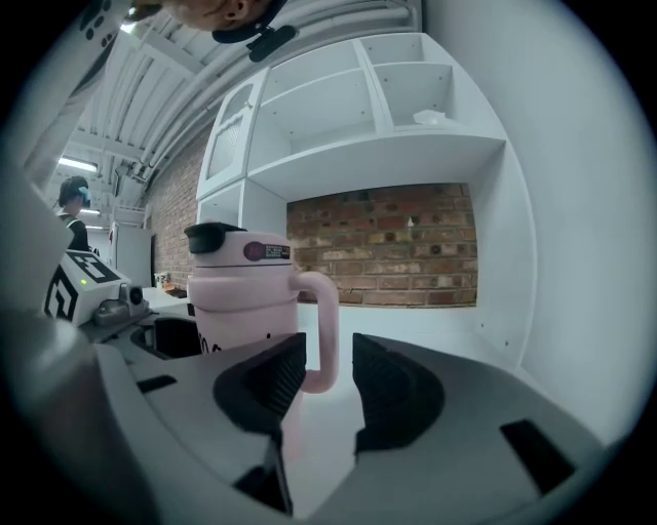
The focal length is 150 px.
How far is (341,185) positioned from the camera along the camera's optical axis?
0.48 metres

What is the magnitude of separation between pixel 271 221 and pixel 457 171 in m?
0.61

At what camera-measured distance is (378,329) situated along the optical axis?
1.592 feet

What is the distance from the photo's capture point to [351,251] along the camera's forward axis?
0.60 m

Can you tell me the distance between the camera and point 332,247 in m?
0.62

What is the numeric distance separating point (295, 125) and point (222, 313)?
724 millimetres

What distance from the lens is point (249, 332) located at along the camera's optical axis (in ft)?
0.31

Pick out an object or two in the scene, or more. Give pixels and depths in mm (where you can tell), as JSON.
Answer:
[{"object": "brick wall", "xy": [390, 256], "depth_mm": 548}, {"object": "handle", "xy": [324, 329]}]

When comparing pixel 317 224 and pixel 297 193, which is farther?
pixel 317 224

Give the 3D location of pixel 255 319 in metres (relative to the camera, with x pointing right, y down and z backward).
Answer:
(-0.049, 0.040, -0.095)

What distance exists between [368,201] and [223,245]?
1.869ft

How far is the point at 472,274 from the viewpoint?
44.5cm

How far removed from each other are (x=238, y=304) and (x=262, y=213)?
0.44 metres

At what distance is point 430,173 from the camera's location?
1.234 feet

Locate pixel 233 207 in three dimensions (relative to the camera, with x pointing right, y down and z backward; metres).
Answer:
(-0.391, -0.214, -0.567)

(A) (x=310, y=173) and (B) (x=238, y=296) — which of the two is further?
(A) (x=310, y=173)

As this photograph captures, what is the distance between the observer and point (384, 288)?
55.5 centimetres

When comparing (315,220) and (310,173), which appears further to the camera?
(315,220)
